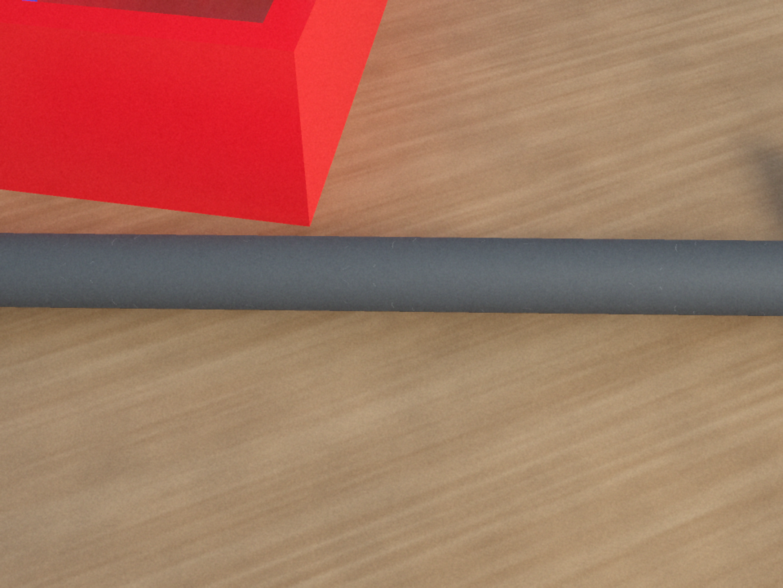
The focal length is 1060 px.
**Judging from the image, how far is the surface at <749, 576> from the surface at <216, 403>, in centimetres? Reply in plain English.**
16.4cm

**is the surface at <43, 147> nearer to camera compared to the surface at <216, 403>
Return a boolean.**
false

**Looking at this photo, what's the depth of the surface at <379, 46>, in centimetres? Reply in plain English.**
46.4cm, roughly.

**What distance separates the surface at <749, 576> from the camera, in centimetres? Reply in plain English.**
It's about 28.8cm away.

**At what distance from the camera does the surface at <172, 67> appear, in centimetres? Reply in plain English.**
It's 34.4cm away.

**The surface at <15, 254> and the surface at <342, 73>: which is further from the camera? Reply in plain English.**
The surface at <342, 73>, I'd say.

